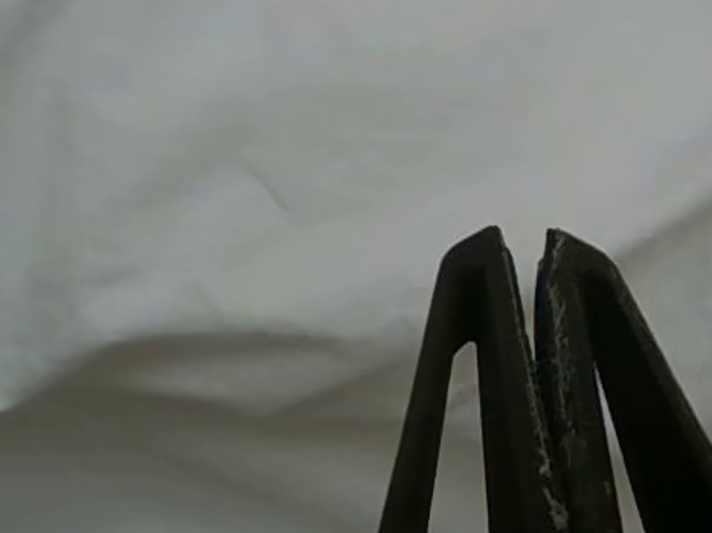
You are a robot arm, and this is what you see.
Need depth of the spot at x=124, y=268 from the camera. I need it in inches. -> I'd say 10.1 in.
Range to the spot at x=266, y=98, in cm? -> It's roughly 25.7 cm from the lens.
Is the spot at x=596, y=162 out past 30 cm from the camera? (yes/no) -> No
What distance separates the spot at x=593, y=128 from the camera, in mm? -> Estimated at 258 mm.
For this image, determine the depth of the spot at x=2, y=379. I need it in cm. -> The depth is 28.1 cm.
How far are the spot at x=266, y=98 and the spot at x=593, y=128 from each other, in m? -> approx 0.086 m
